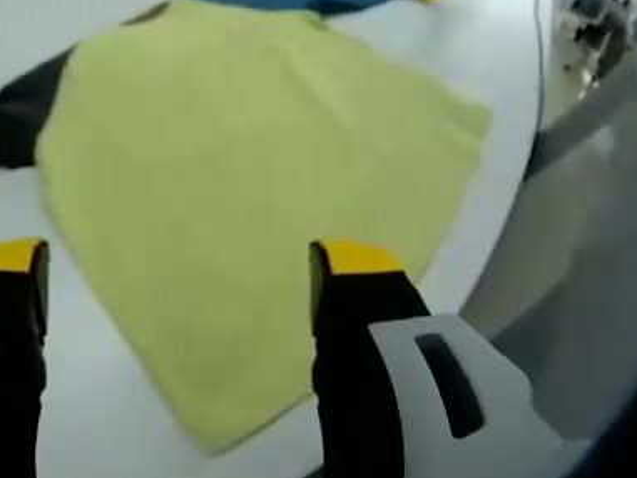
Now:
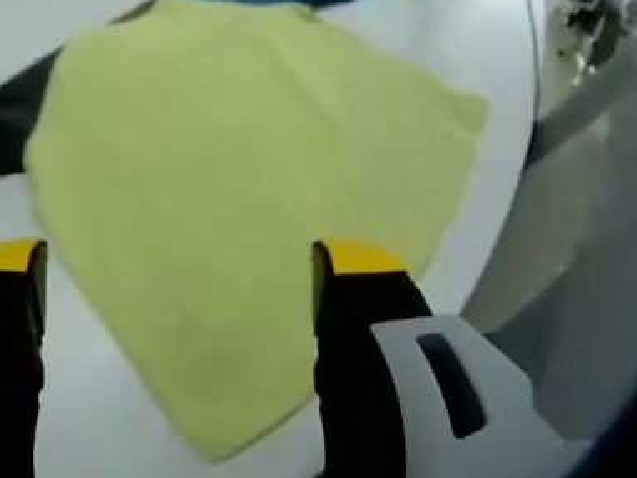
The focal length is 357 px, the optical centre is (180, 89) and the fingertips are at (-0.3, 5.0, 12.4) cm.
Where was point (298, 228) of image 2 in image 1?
[302, 231]
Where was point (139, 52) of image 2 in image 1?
[152, 54]
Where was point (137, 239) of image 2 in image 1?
[146, 236]
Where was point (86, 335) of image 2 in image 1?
[93, 330]
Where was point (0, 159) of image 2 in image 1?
[11, 152]
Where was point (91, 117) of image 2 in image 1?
[102, 116]
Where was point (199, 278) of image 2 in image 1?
[206, 276]
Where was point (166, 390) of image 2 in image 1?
[172, 385]
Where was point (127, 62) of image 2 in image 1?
[140, 63]
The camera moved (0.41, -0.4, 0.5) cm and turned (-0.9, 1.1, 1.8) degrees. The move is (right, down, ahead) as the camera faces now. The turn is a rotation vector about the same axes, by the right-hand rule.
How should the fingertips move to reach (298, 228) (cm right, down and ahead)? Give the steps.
In image 1: (302, 231)
Lens distortion: too large to triangulate
Depth by eye ≈ 21.1 cm
Right of the camera ≈ 7.7 cm
Down from the camera ≈ 9.0 cm
Offset = (right, down, depth) - fingertips = (7.7, 9.0, 21.1) - (-0.3, 5.0, 12.4) = (8.0, 4.0, 8.7) cm
Is that point where the fingertips would close? no
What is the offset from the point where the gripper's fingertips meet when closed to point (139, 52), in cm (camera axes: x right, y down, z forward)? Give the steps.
In image 1: (152, 54)
Lens distortion: small
Corrected for the turn = (152, 54) rotated by (0.9, -1.1, -1.8) degrees = (144, 49)
Disparity in x = 144 - 139 = 5 px, too small to triangulate
Depth by eye ≈ 36.1 cm
Right of the camera = (x - centre x) · depth / focal length = (139 - 180) · 36.1 / 357 = -4.1 cm
Down from the camera = (y - centre y) · depth / focal length = (52 - 89) · 36.1 / 357 = -3.7 cm
Offset = (right, down, depth) - fingertips = (-4.1, -3.7, 36.1) - (-0.3, 5.0, 12.4) = (-3.8, -8.7, 23.7) cm
Is that point where the fingertips would close? no
